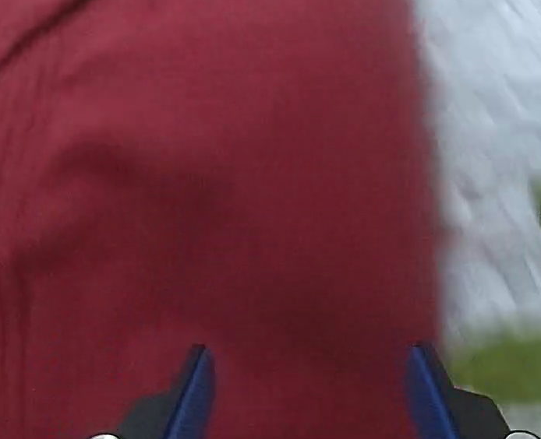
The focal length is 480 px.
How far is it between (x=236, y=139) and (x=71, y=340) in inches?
5.46

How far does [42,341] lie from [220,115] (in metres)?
0.163

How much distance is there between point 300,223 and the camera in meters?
0.186

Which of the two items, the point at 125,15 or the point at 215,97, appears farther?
the point at 125,15

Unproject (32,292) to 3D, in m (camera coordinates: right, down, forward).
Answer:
(-0.144, 0.043, 0.262)

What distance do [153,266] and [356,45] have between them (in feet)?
0.447

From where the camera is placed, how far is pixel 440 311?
0.490 feet

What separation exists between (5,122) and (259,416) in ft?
0.997

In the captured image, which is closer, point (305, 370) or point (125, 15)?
point (305, 370)

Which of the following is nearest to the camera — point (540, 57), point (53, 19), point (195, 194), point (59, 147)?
point (540, 57)

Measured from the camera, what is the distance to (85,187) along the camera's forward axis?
26.0cm

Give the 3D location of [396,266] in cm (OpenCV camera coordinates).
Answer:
(4.3, 1.6, 16.1)

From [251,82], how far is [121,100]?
9.1cm

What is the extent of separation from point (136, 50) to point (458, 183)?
21.1 cm

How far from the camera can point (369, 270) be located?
166mm

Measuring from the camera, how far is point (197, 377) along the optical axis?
0.104 meters

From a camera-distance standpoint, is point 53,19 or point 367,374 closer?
point 367,374

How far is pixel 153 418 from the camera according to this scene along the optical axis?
0.290 feet

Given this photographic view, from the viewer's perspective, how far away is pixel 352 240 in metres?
0.173

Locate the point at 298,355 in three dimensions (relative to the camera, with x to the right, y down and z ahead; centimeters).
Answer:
(1.0, 5.1, 17.5)

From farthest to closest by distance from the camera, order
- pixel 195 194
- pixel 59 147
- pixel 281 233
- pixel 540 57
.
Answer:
pixel 59 147 > pixel 195 194 > pixel 281 233 > pixel 540 57

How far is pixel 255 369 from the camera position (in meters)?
0.182

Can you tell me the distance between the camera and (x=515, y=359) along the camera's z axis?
0.133m
